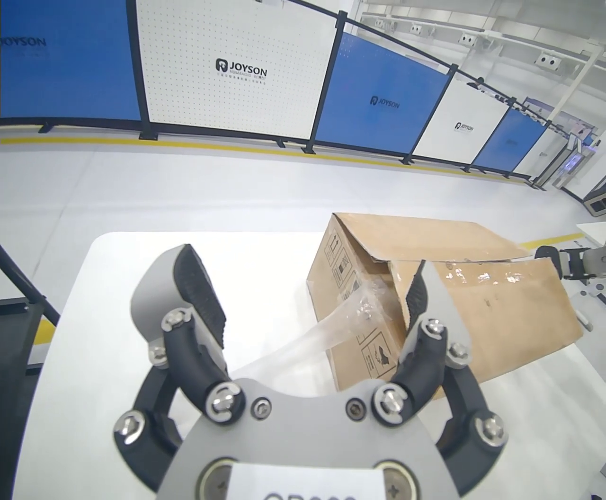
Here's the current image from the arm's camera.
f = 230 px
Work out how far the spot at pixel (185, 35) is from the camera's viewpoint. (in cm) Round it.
151
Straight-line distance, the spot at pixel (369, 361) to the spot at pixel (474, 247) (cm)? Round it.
23
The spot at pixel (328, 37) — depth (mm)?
1749
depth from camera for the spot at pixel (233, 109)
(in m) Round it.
1.96
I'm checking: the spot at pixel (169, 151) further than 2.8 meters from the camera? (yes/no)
No
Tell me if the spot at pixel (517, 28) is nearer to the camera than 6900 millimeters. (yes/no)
Yes
